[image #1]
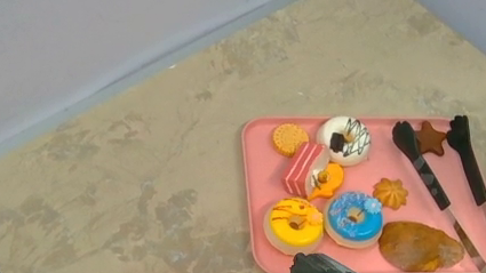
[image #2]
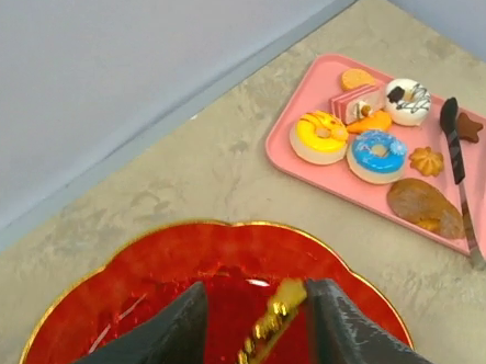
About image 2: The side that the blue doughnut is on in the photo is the right.
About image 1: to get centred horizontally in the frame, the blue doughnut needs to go left.
